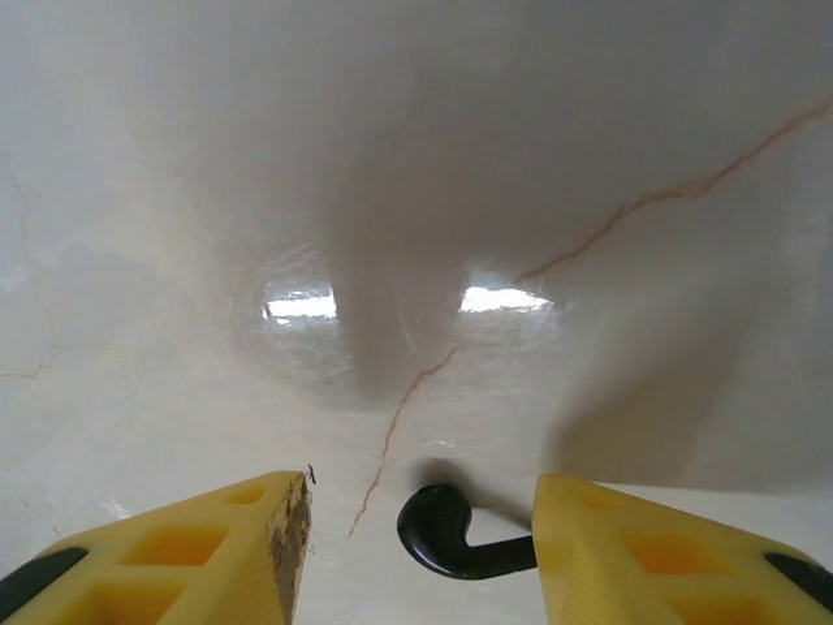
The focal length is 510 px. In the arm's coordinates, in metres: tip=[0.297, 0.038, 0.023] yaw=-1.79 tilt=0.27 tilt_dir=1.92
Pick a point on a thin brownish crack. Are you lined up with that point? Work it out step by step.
Thin brownish crack: pixel (437, 367)
Where the gripper would land: (433, 451)
Error right in the image ≈ 0.000 m
Error up in the image ≈ 0.023 m
Image right, in the arm's axes = (cos(yaw), sin(yaw)) = (cos(-1.79), sin(-1.79)) = (-0.217, -0.976)
Image up, in the arm's axes = (-sin(yaw), cos(yaw)) = (0.976, -0.217)
Move = error right * image right + error up * image up = 0.000 * (-0.217, -0.976) + 0.023 * (0.976, -0.217) = (0.022, -0.005) m
Target = tip + move = (0.297, 0.038) + (0.022, -0.005) = (0.319, 0.033) m
Distance to move = sqrt(0.022^2 + (-0.005)^2) = 0.023 m
Lined up (within 0.02 m)? 0.023 >= 0.02, so no
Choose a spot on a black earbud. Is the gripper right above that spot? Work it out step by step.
Black earbud: pixel (432, 526)
Where the gripper would land: (433, 451)
Error right in the image ≈ 0.002 m
Error up in the image ≈ -0.012 m
Image right, in the arm's axes = (cos(yaw), sin(yaw)) = (cos(-1.79), sin(-1.79)) = (-0.217, -0.976)
Image up, in the arm's axes = (-sin(yaw), cos(yaw)) = (0.976, -0.217)
Move = error right * image right + error up * image up = 0.002 * (-0.217, -0.976) + (-0.012) * (0.976, -0.217) = (-0.012, 0.001) m
Target = tip + move = (0.297, 0.038) + (-0.012, 0.001) = (0.285, 0.039) m
Distance to move = sqrt((-0.012)^2 + 0.001^2) = 0.012 m
Lined up (within 0.02 m)? 0.012 < 0.02, so yes
